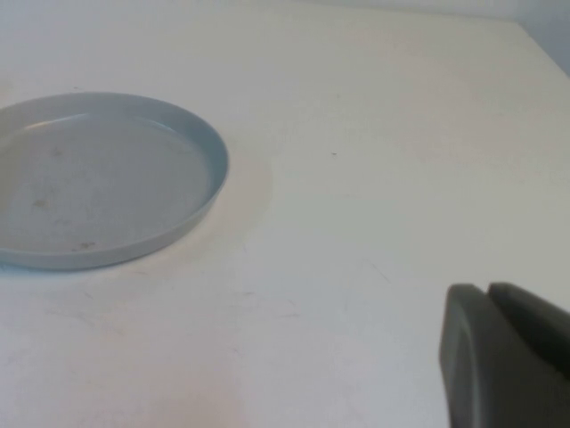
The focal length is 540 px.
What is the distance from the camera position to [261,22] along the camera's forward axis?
0.642 meters

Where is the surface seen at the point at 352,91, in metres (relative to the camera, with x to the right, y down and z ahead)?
(0.066, -0.129, 0.522)

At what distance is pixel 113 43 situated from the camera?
55.4 cm

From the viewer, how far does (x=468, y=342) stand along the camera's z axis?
0.098 meters

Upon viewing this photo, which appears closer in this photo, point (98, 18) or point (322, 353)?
point (322, 353)

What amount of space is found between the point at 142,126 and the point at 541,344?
0.379m

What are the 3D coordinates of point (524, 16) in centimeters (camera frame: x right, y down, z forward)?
(32.5, -28.2, 73.4)

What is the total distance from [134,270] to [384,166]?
21.1 cm

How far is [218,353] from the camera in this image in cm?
27.2

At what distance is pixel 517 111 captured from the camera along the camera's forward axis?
0.520m

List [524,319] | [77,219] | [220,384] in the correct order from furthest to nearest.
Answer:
[77,219] → [220,384] → [524,319]

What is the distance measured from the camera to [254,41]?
0.596 m

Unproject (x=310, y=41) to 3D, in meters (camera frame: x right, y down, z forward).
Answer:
(0.031, -0.208, 0.612)

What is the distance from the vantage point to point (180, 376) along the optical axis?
26.0 centimetres

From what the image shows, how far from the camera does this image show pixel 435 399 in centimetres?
26.3

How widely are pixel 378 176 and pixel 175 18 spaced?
35.5 cm

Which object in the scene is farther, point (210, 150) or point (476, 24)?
point (476, 24)

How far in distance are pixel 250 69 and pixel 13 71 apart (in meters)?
0.215

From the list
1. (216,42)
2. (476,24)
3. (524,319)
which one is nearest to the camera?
(524,319)

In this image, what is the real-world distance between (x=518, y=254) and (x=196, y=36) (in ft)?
1.339

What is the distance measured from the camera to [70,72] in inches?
19.42

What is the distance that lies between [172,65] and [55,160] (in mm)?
192

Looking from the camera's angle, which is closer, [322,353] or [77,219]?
[322,353]
